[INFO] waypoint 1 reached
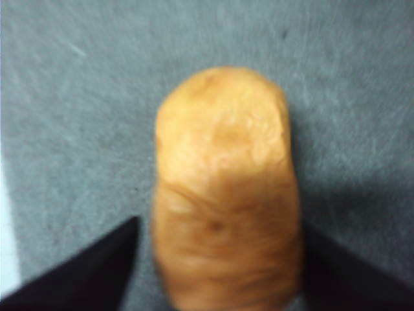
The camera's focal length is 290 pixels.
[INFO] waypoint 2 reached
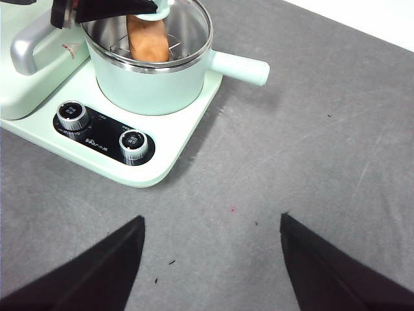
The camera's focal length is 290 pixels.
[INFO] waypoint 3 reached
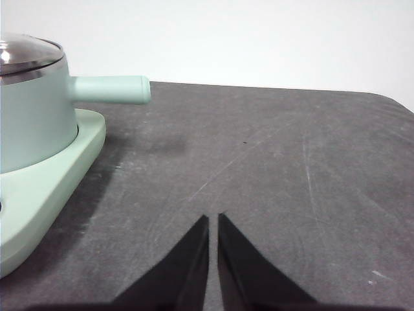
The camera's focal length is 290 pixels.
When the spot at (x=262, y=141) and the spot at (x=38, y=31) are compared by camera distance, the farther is the spot at (x=38, y=31).
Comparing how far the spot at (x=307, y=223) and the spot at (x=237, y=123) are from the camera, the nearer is the spot at (x=307, y=223).
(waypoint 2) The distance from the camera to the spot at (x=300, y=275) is 10.0cm.
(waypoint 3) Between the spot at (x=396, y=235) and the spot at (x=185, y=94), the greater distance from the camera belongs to the spot at (x=185, y=94).
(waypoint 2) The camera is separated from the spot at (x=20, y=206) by 36.5cm.
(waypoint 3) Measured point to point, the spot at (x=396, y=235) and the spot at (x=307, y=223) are 9.2cm apart.
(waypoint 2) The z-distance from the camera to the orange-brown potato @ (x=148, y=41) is 35.9cm.
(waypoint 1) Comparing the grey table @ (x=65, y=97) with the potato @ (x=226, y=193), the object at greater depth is the grey table.
